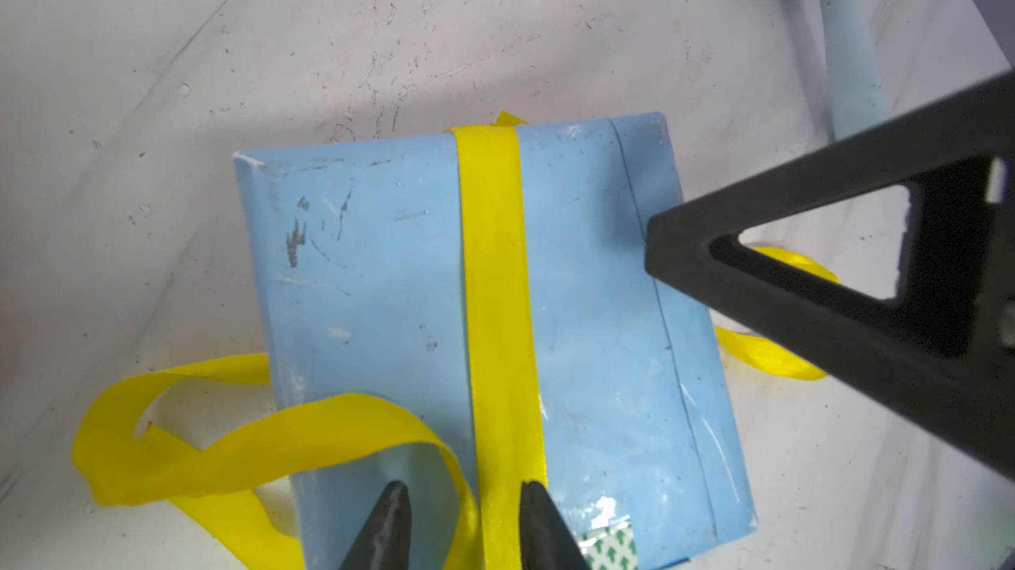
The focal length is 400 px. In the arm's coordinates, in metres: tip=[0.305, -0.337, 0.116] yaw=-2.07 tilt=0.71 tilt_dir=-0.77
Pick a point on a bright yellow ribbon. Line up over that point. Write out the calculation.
Bright yellow ribbon: at (496, 295)
Going straight down, the gripper lands at: (462, 493)
Gap right in the image: about 0.009 m
Gap up in the image: about 0.048 m
Image right, in the arm's axes = (cos(yaw), sin(yaw)) = (cos(-2.07), sin(-2.07)) = (-0.479, -0.878)
Image up, in the arm's axes = (-sin(yaw), cos(yaw)) = (0.878, -0.479)
Move = gap right * image right + gap up * image up = 0.009 * (-0.479, -0.878) + 0.048 * (0.878, -0.479) = (0.038, -0.031) m
Goal = tip + move = (0.305, -0.337) + (0.038, -0.031) = (0.343, -0.368) m
Length of the move = sqrt(0.038^2 + (-0.031)^2) = 0.049 m
Lined up before moving (within 0.02 m)? 0.049 >= 0.02, so no
